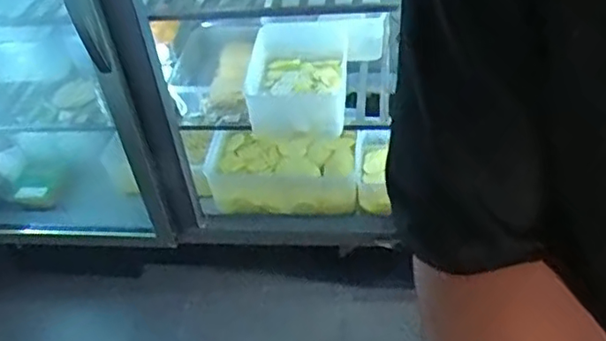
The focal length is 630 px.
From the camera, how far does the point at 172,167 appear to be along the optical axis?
1.599 metres

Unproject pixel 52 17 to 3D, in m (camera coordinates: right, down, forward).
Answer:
(-0.580, -0.355, 1.455)

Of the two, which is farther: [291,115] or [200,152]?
[200,152]

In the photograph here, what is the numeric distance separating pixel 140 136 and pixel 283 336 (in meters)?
0.608

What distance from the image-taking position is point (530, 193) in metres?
0.298

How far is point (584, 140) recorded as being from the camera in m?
0.251

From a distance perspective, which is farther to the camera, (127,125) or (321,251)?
(321,251)

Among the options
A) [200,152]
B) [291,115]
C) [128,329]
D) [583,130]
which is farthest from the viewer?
[200,152]

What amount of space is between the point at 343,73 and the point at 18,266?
937mm

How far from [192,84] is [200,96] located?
0.369 ft

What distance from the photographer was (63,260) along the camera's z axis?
1.605 metres

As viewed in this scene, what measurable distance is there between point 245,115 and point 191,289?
0.494 metres

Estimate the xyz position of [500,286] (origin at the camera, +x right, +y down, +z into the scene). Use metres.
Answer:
(0.107, 0.063, 0.339)

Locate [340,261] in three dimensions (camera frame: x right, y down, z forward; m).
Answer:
(0.100, 0.241, 1.672)

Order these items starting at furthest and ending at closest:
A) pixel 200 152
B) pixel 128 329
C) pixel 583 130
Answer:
pixel 200 152, pixel 128 329, pixel 583 130

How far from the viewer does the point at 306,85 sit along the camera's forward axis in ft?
4.967

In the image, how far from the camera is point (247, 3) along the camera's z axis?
139.6 centimetres

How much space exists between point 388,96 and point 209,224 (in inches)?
22.48

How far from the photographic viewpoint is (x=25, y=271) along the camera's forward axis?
5.144 feet

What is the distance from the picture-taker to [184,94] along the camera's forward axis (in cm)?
152.2

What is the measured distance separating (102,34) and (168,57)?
193mm

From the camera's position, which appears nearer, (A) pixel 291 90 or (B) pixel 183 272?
(A) pixel 291 90

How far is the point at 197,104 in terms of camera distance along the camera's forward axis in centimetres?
154.4
